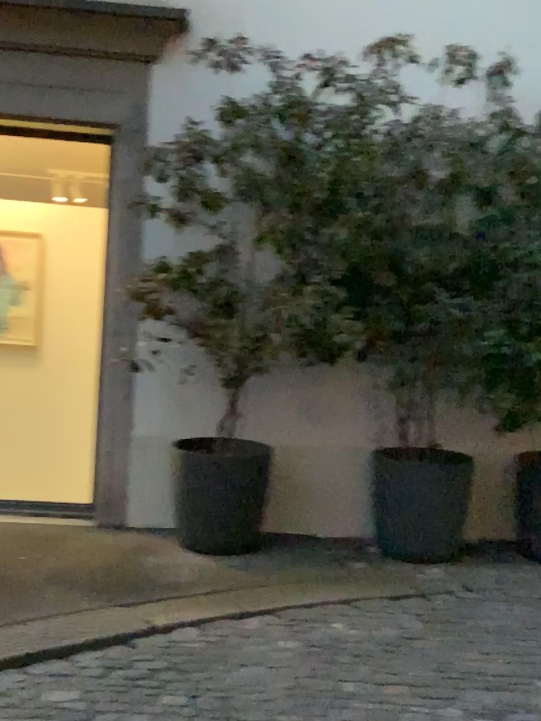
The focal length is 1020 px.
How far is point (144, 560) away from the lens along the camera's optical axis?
4871 millimetres

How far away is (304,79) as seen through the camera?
458 cm

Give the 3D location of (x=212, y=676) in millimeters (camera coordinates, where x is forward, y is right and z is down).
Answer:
(3506, -203, 1102)

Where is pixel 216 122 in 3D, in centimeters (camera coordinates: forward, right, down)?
(463, -24, -106)

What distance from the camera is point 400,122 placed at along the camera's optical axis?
15.4 feet

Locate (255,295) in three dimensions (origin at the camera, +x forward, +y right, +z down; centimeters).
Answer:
(490, -7, -31)

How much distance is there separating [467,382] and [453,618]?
121 cm

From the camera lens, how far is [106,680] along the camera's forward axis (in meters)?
3.42

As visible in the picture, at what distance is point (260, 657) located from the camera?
12.2 ft

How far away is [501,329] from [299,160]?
1.25m

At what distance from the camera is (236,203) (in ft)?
15.9

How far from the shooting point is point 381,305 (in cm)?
481

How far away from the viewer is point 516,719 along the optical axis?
3.20 meters

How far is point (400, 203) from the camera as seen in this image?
16.0 feet
